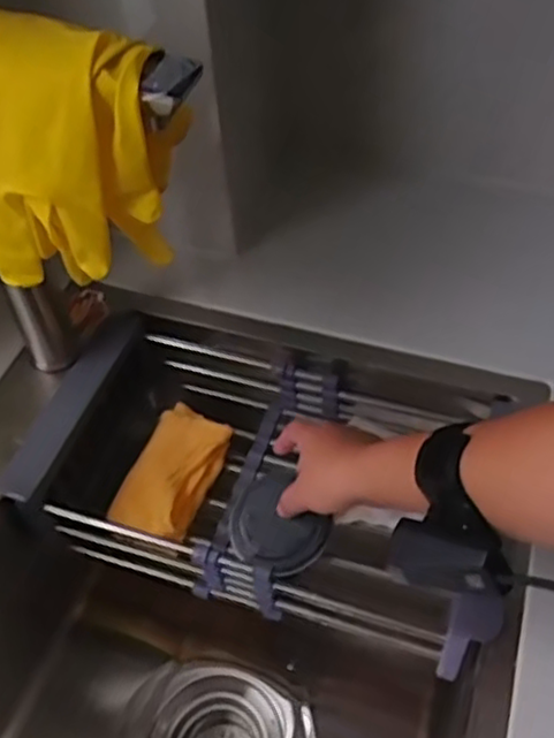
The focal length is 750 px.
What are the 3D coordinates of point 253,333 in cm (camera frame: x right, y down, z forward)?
(-2.0, -3.2, 66.3)

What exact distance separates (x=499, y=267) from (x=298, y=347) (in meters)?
0.36

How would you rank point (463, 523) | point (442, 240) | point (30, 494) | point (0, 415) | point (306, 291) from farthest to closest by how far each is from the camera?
point (306, 291) > point (442, 240) > point (0, 415) > point (30, 494) > point (463, 523)

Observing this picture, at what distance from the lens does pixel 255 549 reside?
60.3 centimetres

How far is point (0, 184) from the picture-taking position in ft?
1.41

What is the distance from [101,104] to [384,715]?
0.62m

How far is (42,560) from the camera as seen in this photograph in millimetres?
827

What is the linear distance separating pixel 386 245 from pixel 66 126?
0.61 metres

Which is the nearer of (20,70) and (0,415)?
(20,70)

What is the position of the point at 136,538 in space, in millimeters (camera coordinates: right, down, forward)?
(-104, 124, 572)

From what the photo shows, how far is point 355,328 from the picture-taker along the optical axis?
1050 mm

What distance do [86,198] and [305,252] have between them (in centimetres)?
60.6

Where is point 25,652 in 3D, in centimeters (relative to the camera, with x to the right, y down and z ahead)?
(-26.2, 29.5, 82.3)

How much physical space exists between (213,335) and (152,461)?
120 mm

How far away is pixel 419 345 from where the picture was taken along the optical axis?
1.03m

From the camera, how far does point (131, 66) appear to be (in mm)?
388

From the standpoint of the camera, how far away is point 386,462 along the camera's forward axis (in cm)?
49.1

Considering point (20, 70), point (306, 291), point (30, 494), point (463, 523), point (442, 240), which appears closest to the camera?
point (20, 70)

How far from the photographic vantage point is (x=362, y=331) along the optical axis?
3.445 feet

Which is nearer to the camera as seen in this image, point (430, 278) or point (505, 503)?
point (505, 503)

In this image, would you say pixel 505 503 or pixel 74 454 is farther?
pixel 74 454

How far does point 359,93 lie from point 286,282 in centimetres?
28.9

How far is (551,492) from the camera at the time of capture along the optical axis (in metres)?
0.38
